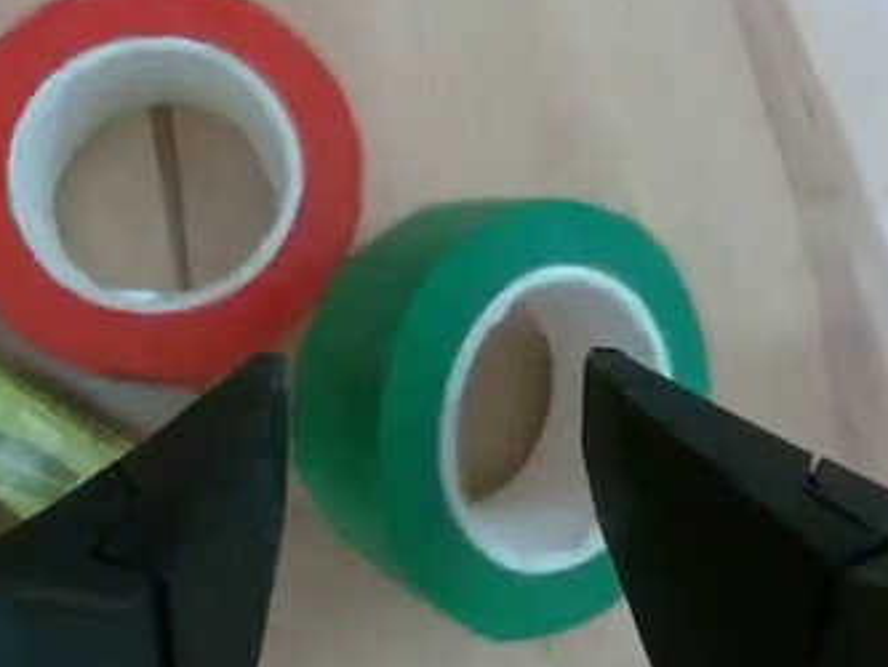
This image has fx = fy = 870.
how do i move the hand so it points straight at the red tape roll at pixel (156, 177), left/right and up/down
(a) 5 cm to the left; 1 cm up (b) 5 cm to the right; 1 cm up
(a) 5 cm to the left; 1 cm up
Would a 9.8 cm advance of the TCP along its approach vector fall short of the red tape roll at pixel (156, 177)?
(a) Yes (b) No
(b) No
